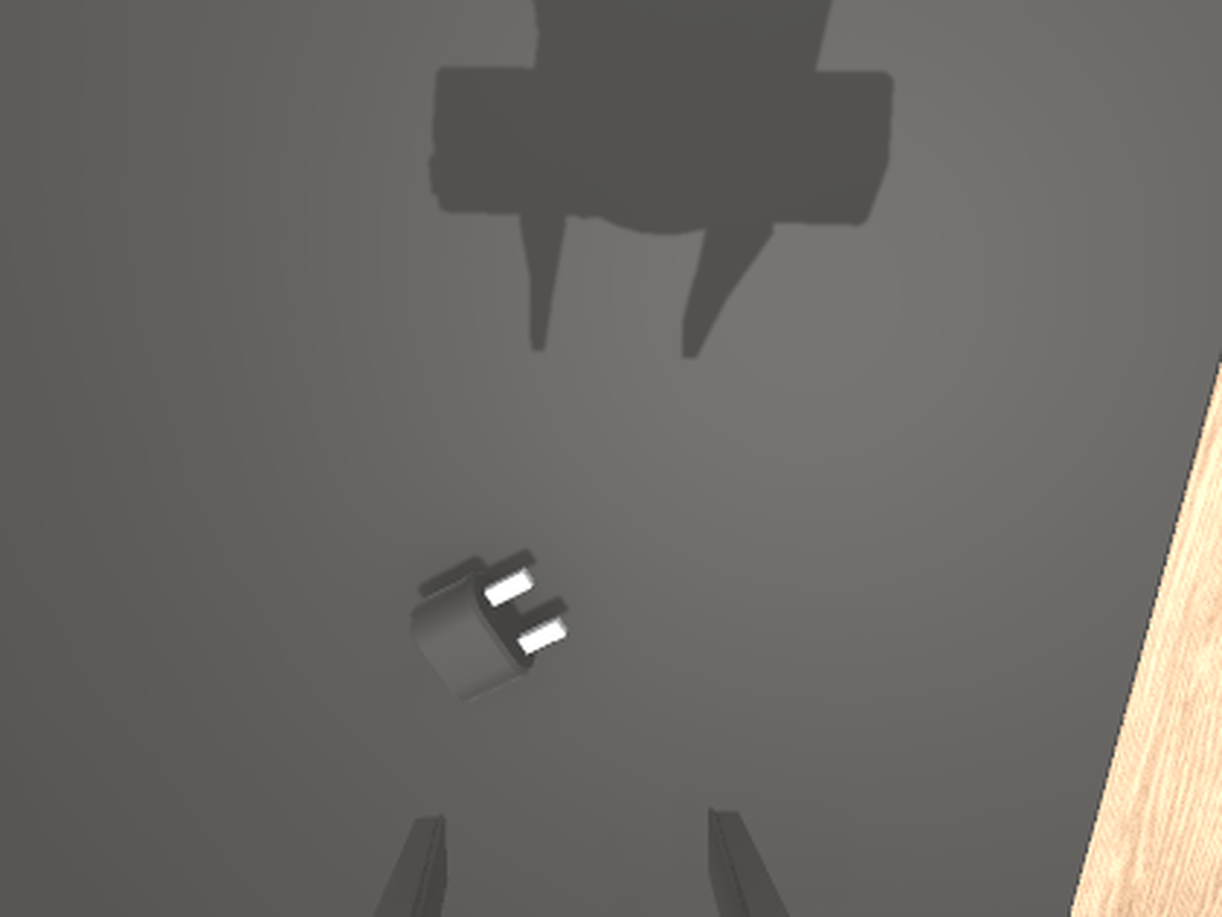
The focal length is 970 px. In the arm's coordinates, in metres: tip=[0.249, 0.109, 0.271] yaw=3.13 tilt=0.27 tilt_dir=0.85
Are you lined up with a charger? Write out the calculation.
Charger: at (480, 634)
Spot straight below the gripper: (665, 440)
Error right in the image ≈ -0.061 m
Error up in the image ≈ -0.065 m
Image right, in the arm's axes = (cos(yaw), sin(yaw)) = (cos(3.13), sin(3.13)) = (-1.000, 0.012)
Image up, in the arm's axes = (-sin(yaw), cos(yaw)) = (-0.012, -1.000)
Move = error right × image right + error up × image up = -0.061 × (-1.000, 0.012) + (-0.065) × (-0.012, -1.000) = (0.062, 0.064) m
New position = tip + move = (0.249, 0.109) + (0.062, 0.064) = (0.311, 0.173) m
Length of the move = √(0.062² + 0.064²) = 0.089 m
Lined up (within 0.02 m)? 0.089 ≥ 0.02, so no
